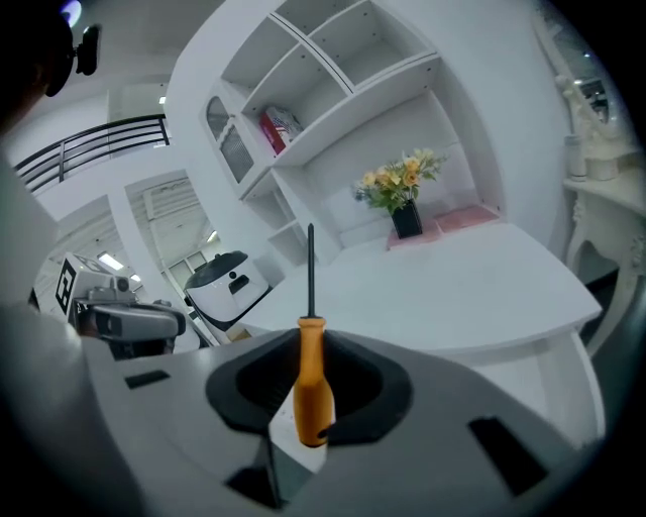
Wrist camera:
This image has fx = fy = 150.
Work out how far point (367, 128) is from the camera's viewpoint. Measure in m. Depth: 0.528 meters.
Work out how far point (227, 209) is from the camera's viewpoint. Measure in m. Depth: 1.288 meters.
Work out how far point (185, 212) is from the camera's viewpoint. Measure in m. Depth: 2.661 meters.
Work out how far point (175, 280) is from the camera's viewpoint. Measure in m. Depth: 4.509 meters.
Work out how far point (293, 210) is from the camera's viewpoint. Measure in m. Depth: 0.633 meters.
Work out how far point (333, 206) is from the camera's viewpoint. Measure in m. Depth: 0.799 meters.
